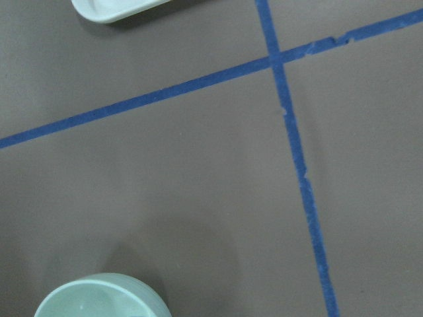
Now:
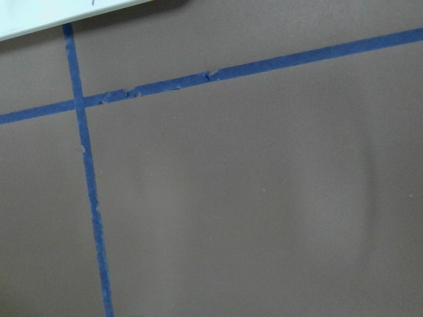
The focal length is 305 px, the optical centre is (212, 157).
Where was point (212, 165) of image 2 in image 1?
out of view
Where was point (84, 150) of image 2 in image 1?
[285, 112]
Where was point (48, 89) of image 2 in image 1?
[235, 48]
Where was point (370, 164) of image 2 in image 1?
out of view
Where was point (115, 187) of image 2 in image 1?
[327, 149]
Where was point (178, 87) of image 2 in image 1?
[403, 25]
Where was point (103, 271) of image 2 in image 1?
[318, 242]
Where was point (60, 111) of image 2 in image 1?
[252, 72]
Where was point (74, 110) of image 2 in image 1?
[270, 68]
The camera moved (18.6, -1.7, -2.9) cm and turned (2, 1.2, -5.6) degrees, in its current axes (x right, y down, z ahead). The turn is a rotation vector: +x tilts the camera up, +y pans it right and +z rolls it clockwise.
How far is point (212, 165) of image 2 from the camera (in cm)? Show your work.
In image 1: out of view, so can't triangulate
Estimated depth: about 27.4 cm
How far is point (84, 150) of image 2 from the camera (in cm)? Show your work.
In image 1: (285, 112)
Lens distortion: small
Corrected for the turn = (285, 112) rotated by (-2, -1.2, 5.6) degrees = (281, 130)
Parallax in x = 281 - 84 = 197 px
Pixels from centre = 281 - 212 = 69 px
Depth = (focal length * move right - pixels from centre * move ahead) / parallax = (305 * 18.6 - 69 * (-2.9)) / 197 = (5673 - (-200.1)) / 197 = 5873.1 / 197 = 29.8 cm
